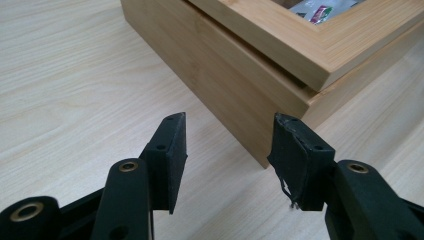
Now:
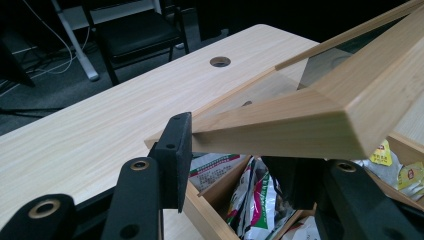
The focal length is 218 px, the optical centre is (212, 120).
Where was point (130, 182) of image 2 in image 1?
on the gripper
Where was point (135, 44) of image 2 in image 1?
out of view
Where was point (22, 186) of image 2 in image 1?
out of view
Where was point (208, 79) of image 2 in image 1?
out of view
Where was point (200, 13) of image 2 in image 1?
out of view
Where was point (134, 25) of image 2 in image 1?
out of view
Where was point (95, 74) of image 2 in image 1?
out of view
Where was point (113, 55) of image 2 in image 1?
out of view
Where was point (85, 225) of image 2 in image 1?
on the gripper
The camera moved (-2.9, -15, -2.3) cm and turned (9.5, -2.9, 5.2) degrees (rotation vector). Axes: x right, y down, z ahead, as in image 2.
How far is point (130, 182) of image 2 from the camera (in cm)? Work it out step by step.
In image 1: it moves with the camera, so can't triangulate
Estimated depth ≈ 6.4 cm
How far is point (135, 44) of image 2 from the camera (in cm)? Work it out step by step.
In image 1: out of view, so can't triangulate
Estimated depth ≈ 105.7 cm
